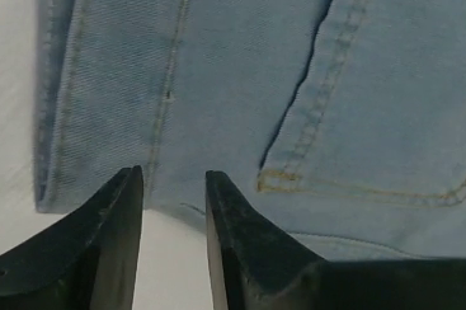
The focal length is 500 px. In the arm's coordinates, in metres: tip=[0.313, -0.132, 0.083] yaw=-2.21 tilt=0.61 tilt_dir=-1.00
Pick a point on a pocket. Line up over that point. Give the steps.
Pocket: at (400, 109)
Going straight down, the gripper lands at: (135, 118)
Offset right in the image ~ 0.131 m
Offset up in the image ~ -0.006 m
Image right, in the arm's axes = (cos(yaw), sin(yaw)) = (cos(-2.21), sin(-2.21)) = (-0.597, -0.803)
Image up, in the arm's axes = (-sin(yaw), cos(yaw)) = (0.803, -0.597)
Move = offset right * image right + offset up * image up = 0.131 * (-0.597, -0.803) + (-0.006) * (0.803, -0.597) = (-0.083, -0.102) m
Target = tip + move = (0.313, -0.132) + (-0.083, -0.102) = (0.230, -0.234) m
Distance to move = sqrt((-0.083)**2 + (-0.102)**2) = 0.132 m
Already lined up (within 0.02 m)? 0.132 >= 0.02, so no
